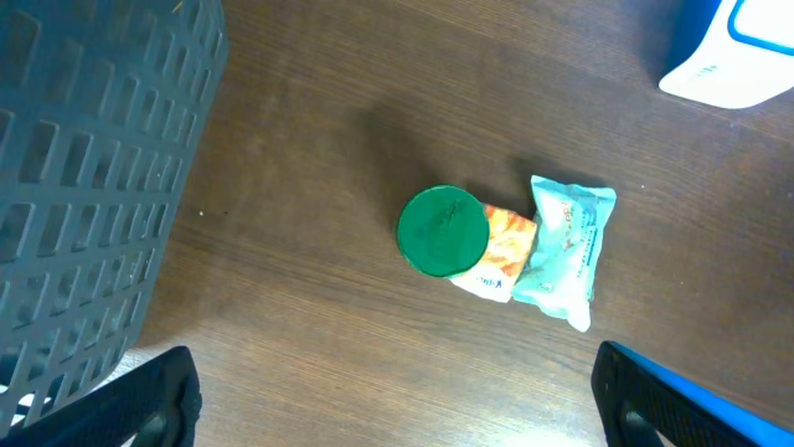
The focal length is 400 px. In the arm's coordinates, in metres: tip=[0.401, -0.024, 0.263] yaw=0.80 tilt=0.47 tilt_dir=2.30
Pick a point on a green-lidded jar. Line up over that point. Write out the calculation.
Green-lidded jar: at (442, 225)
Where the gripper would land: (385, 265)
Offset right in the picture ≈ 0.039 m
Offset up in the picture ≈ 0.036 m
Picture right, in the arm's axes = (cos(yaw), sin(yaw)) = (cos(0.80), sin(0.80)) = (0.697, 0.717)
Picture up, in the arm's axes = (-sin(yaw), cos(yaw)) = (-0.717, 0.697)
Move = offset right × picture right + offset up × picture up = 0.039 × (0.697, 0.717) + 0.036 × (-0.717, 0.697) = (0.001, 0.053) m
Target = tip + move = (0.401, -0.024) + (0.001, 0.053) = (0.402, 0.029) m
Distance to move = √(0.001² + 0.053²) = 0.053 m
Lined up to begin with (within 0.02 m)? 0.053 ≥ 0.02, so no
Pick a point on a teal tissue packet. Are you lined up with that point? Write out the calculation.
Teal tissue packet: at (575, 206)
Where the gripper would land: (385, 265)
Offset right in the picture ≈ 0.159 m
Offset up in the picture ≈ 0.054 m
Picture right, in the arm's axes = (cos(yaw), sin(yaw)) = (cos(0.80), sin(0.80)) = (0.697, 0.717)
Picture up, in the arm's axes = (-sin(yaw), cos(yaw)) = (-0.717, 0.697)
Move = offset right × picture right + offset up × picture up = 0.159 × (0.697, 0.717) + 0.054 × (-0.717, 0.697) = (0.072, 0.152) m
Target = tip + move = (0.401, -0.024) + (0.072, 0.152) = (0.473, 0.128) m
Distance to move = √(0.072² + 0.152²) = 0.168 m
Lined up (within 0.02 m)? 0.168 ≥ 0.02, so no
